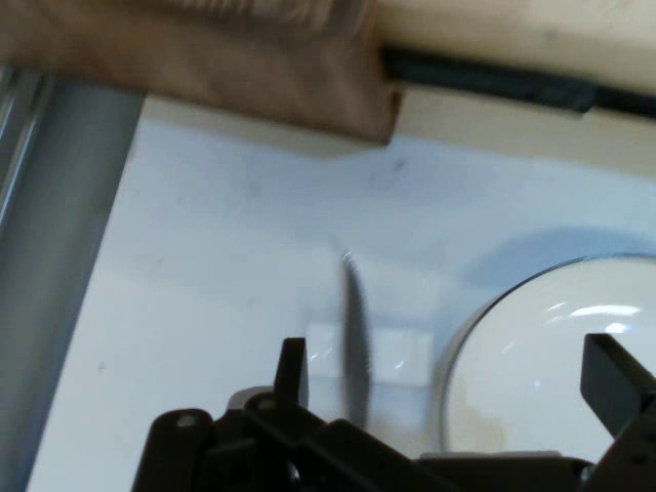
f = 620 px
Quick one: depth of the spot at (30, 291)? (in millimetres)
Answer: Around 423 mm
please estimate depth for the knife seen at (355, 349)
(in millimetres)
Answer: Around 354 mm
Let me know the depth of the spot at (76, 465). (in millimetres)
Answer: Around 384 mm
